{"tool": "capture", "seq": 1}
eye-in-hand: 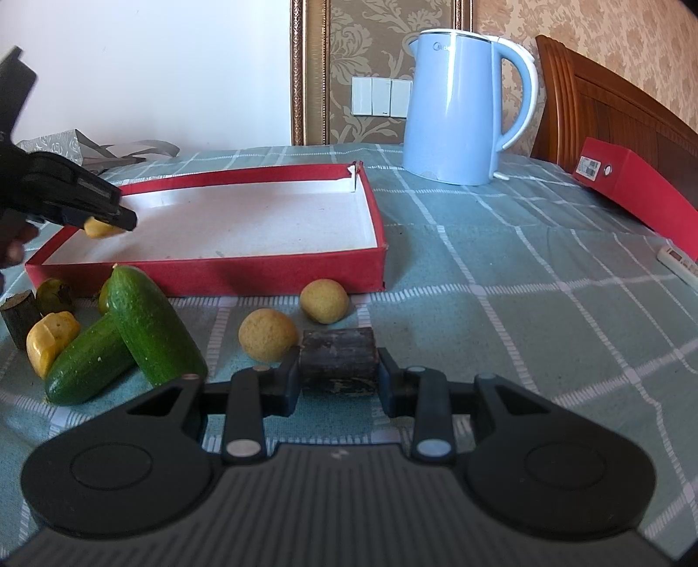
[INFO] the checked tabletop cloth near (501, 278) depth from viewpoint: 24 cm
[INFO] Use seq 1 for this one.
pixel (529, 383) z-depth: 16 cm
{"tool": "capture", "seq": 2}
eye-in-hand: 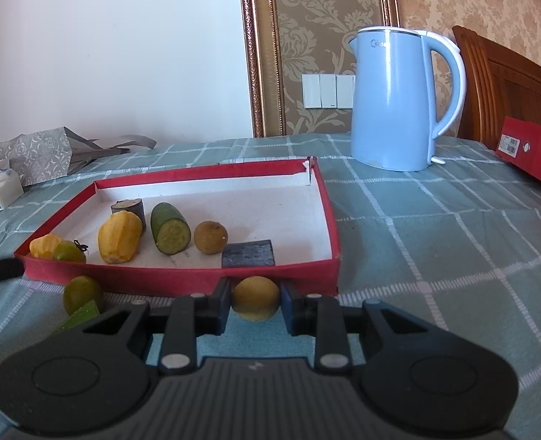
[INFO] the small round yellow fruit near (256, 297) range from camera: 13 cm
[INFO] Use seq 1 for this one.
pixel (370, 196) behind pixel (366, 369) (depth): 16 cm
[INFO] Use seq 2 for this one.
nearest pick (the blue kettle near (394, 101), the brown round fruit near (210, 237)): the brown round fruit
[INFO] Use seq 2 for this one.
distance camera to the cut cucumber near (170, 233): 23 cm
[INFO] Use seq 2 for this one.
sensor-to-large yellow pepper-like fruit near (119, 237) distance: 22 cm
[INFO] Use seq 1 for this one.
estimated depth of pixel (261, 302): 22 cm
